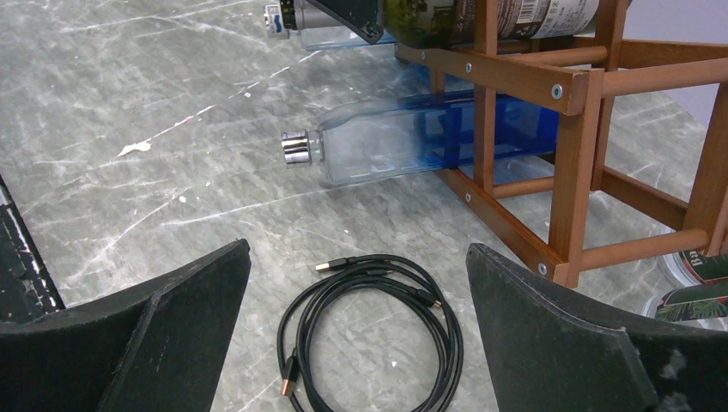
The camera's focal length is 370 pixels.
Question: Which lies at the greater depth: the surface at (47, 125) or the surface at (485, 248)?
Answer: The surface at (47, 125)

Question: How far does the surface at (149, 215) lie from the point of view of this shot, in cm? Round it.
Answer: About 37 cm

Question: Any idea how far the surface at (115, 200) is from the surface at (635, 90), in cm? Round it.
Answer: About 44 cm

Question: In terms of distance to the camera, which is greater: the surface at (115, 200) or the surface at (513, 271)?
Answer: The surface at (115, 200)

